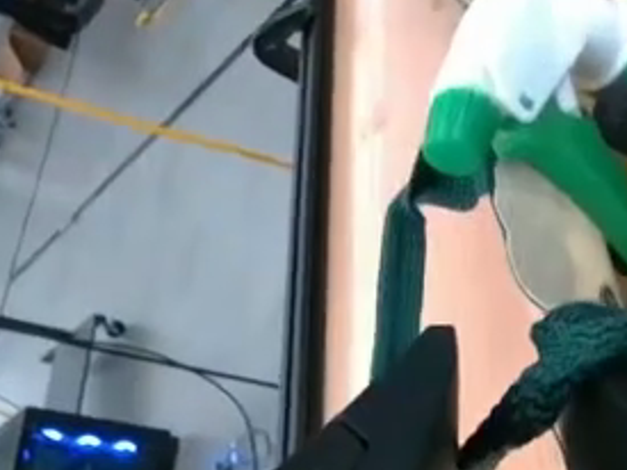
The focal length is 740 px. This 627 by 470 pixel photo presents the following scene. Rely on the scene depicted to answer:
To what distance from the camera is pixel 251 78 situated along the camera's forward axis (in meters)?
3.05

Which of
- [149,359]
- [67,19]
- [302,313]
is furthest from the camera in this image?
[67,19]

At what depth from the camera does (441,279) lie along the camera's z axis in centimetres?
40.0

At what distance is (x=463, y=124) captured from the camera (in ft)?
0.52

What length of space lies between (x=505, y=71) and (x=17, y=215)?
5.81m

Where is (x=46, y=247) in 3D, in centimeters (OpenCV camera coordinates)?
(-156.7, 7.2, 471.5)

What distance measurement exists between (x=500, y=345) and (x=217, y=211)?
2.55 m

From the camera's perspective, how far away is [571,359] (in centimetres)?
8.8

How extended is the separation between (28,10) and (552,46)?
5.97 meters

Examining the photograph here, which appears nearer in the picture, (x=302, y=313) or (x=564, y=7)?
(x=564, y=7)

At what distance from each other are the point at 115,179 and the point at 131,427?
1.88 m

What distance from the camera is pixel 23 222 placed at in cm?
542.4

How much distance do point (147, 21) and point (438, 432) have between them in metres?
4.87

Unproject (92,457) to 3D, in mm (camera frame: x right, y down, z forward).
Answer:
(-656, 673, 2377)

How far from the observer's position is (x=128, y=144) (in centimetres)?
408.6

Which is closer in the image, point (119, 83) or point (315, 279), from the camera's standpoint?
point (315, 279)

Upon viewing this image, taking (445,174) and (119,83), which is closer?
(445,174)

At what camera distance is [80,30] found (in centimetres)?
588.0

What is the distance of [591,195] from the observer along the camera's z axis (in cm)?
17.0

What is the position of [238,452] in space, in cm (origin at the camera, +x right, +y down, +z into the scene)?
(-20.5, 62.1, 217.6)

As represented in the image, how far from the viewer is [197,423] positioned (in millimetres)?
2447

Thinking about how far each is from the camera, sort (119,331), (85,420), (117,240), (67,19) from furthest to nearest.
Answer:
(67,19) → (117,240) → (119,331) → (85,420)

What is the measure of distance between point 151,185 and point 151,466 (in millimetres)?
1477
